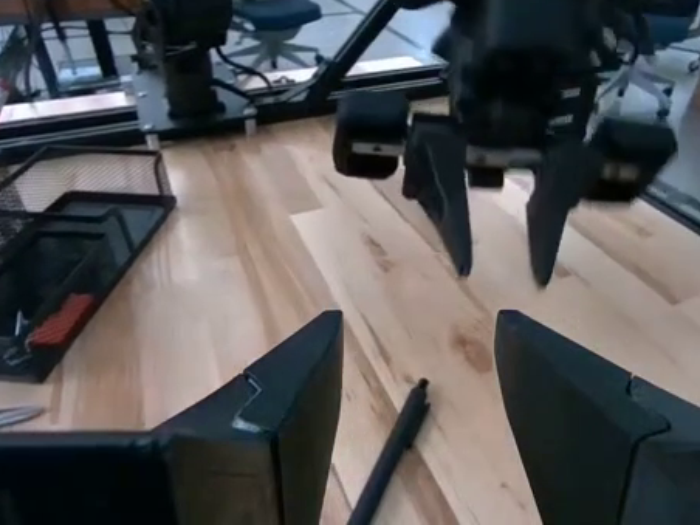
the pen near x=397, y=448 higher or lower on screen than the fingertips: lower
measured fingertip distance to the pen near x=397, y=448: 18 centimetres
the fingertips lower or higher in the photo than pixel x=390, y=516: higher
